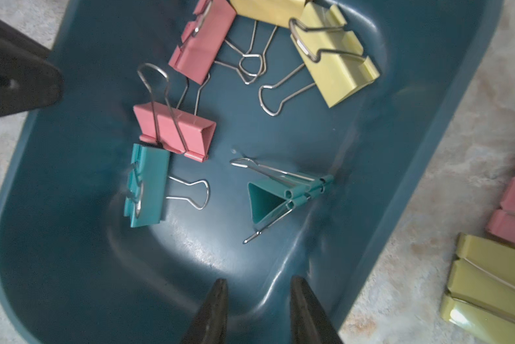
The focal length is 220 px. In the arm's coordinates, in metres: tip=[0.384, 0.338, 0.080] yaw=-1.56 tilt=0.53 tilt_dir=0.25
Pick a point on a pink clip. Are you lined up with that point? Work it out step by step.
Pink clip: pixel (206, 30)
Going straight down, the gripper lands at: (271, 245)
Error right in the image ≈ -0.041 m
Error up in the image ≈ 0.130 m
Image right, in the arm's axes = (cos(yaw), sin(yaw)) = (cos(-1.56), sin(-1.56)) = (0.011, -1.000)
Image up, in the arm's axes = (-sin(yaw), cos(yaw)) = (1.000, 0.011)
Move = error right · image right + error up · image up = -0.041 · (0.011, -1.000) + 0.130 · (1.000, 0.011) = (0.130, 0.042) m
Target = tip + move = (0.384, 0.338) + (0.130, 0.042) = (0.514, 0.380) m
Distance to move = √(0.130² + 0.042²) = 0.137 m
Lined up (within 0.02 m)? 0.137 ≥ 0.02, so no
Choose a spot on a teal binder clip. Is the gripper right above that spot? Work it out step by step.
Teal binder clip: pixel (278, 194)
Going straight down, the gripper lands at: (271, 245)
Error right in the image ≈ 0.006 m
Error up in the image ≈ 0.036 m
Image right, in the arm's axes = (cos(yaw), sin(yaw)) = (cos(-1.56), sin(-1.56)) = (0.011, -1.000)
Image up, in the arm's axes = (-sin(yaw), cos(yaw)) = (1.000, 0.011)
Move = error right · image right + error up · image up = 0.006 · (0.011, -1.000) + 0.036 · (1.000, 0.011) = (0.036, -0.006) m
Target = tip + move = (0.384, 0.338) + (0.036, -0.006) = (0.420, 0.332) m
Distance to move = √(0.036² + (-0.006)²) = 0.036 m
Lined up (within 0.02 m)? 0.036 ≥ 0.02, so no
